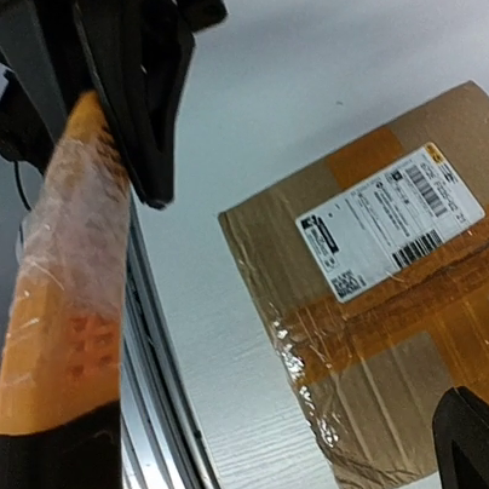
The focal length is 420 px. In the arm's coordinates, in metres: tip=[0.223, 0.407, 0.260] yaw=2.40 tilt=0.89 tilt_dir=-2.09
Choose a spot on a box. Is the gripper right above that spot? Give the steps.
Box: pixel (419, 264)
Going straight down, the gripper lands at: (341, 386)
Offset right in the image ≈ 0.062 m
Offset up in the image ≈ 0.083 m
Image right, in the arm's axes = (cos(yaw), sin(yaw)) = (cos(2.40), sin(2.40)) = (-0.737, 0.675)
Image up, in the arm's axes = (-sin(yaw), cos(yaw)) = (-0.675, -0.737)
Move = offset right × image right + offset up × image up = 0.062 × (-0.737, 0.675) + 0.083 × (-0.675, -0.737) = (-0.102, -0.019) m
New position = tip + move = (0.223, 0.407) + (-0.102, -0.019) = (0.121, 0.388) m
Distance to move = √((-0.102)² + (-0.019)²) = 0.104 m
Lined up (within 0.02 m)? 0.104 ≥ 0.02, so no
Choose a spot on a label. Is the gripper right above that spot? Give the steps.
Label: pixel (385, 224)
Going straight down, the gripper lands at: (341, 386)
Offset right in the image ≈ 0.041 m
Offset up in the image ≈ 0.117 m
Image right, in the arm's axes = (cos(yaw), sin(yaw)) = (cos(2.40), sin(2.40)) = (-0.737, 0.675)
Image up, in the arm's axes = (-sin(yaw), cos(yaw)) = (-0.675, -0.737)
Move = offset right × image right + offset up × image up = 0.041 × (-0.737, 0.675) + 0.117 × (-0.675, -0.737) = (-0.109, -0.059) m
New position = tip + move = (0.223, 0.407) + (-0.109, -0.059) = (0.114, 0.348) m
Distance to move = √((-0.109)² + (-0.059)²) = 0.124 m
Lined up (within 0.02 m)? 0.124 ≥ 0.02, so no
